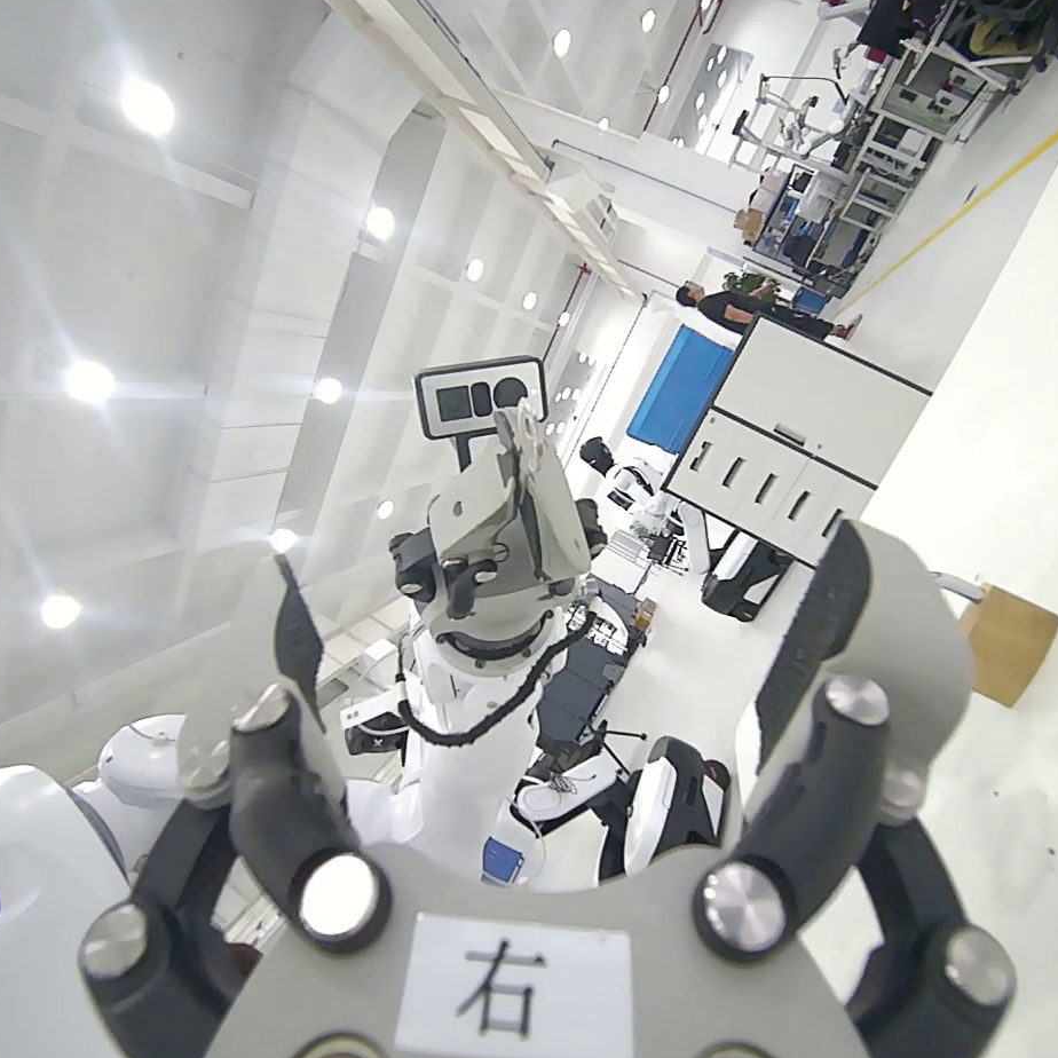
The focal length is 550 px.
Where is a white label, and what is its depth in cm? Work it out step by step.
Location: (491, 991)
Edge pixels: (405, 982), (632, 1004)
Apparent span = sqrt((632 - 405)**2 + (1004 - 982)**2) = 228 px
True span ~ 2.6 cm
Depth = focal length * true span / apparent span = 550 * 2.6 / 228 = 6.3 cm
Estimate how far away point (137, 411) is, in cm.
341.1
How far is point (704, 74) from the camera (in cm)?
623.0
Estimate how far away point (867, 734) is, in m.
0.078
